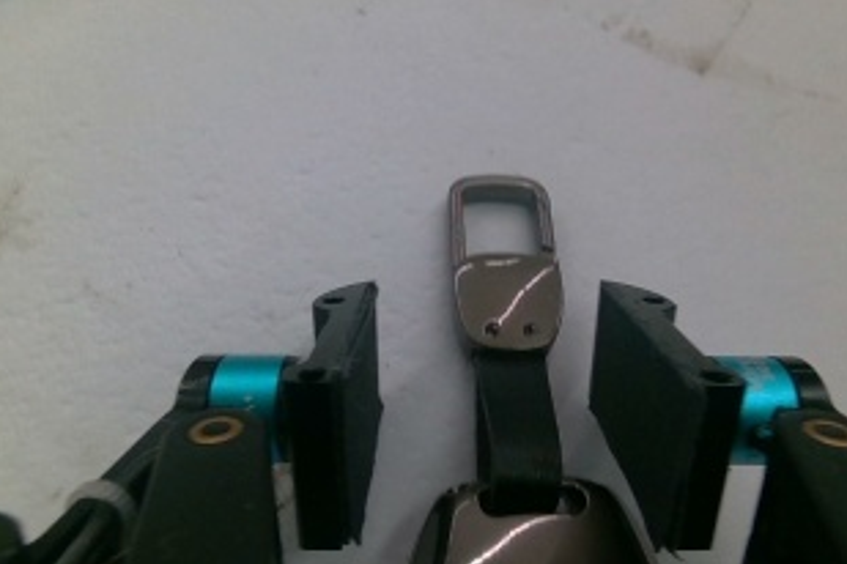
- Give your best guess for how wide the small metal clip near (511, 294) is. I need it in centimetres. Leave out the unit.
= 2.0
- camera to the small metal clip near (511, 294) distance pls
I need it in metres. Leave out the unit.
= 0.113
